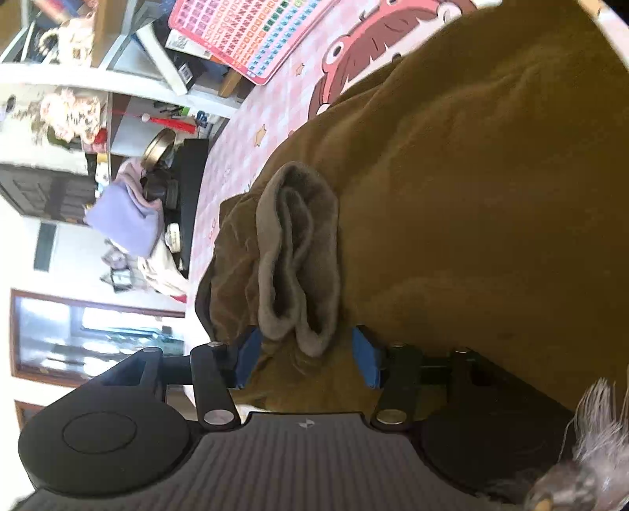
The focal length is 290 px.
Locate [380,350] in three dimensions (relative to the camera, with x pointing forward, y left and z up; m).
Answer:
(0.096, -0.026, -0.030)

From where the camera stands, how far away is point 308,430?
2.09 inches

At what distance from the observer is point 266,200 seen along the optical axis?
0.186 meters

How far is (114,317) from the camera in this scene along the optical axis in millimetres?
2773

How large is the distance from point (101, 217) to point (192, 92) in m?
0.432

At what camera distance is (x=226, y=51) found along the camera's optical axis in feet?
1.190

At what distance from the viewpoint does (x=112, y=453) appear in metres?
0.038

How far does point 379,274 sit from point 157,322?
3711 millimetres

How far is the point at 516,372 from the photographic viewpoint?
86mm

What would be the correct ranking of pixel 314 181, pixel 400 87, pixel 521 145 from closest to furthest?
pixel 521 145 < pixel 400 87 < pixel 314 181

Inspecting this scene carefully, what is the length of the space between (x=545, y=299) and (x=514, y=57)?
10.9 centimetres

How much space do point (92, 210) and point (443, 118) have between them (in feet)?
2.765

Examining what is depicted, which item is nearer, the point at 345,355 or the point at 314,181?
the point at 345,355

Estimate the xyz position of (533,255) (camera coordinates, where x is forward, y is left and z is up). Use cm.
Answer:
(8.8, -8.9, 0.3)

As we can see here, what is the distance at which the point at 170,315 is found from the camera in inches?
103.56

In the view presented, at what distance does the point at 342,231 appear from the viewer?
18.9 centimetres

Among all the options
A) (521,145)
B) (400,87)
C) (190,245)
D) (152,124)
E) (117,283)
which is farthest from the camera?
(117,283)

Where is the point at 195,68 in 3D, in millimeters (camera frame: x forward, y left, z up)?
(461, 215, 384)

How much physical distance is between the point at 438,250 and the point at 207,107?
0.564 metres

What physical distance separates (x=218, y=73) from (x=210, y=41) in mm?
178

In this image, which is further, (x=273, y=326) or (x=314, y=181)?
(x=314, y=181)

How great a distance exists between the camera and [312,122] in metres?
0.220

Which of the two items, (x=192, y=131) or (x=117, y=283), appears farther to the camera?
(x=117, y=283)
